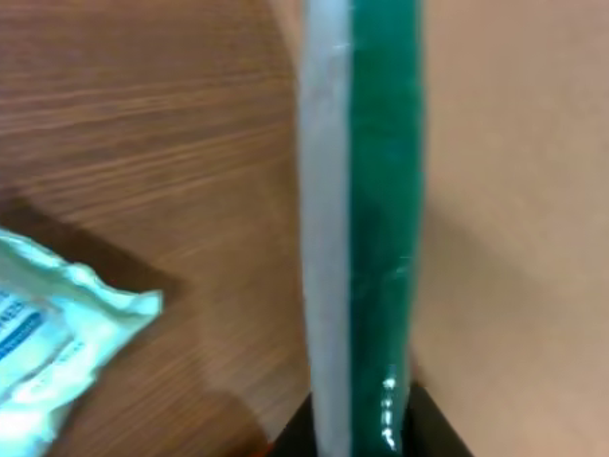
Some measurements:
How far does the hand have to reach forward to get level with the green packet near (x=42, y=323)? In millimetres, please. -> About 40mm.
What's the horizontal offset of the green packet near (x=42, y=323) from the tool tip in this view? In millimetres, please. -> Left: 104mm.
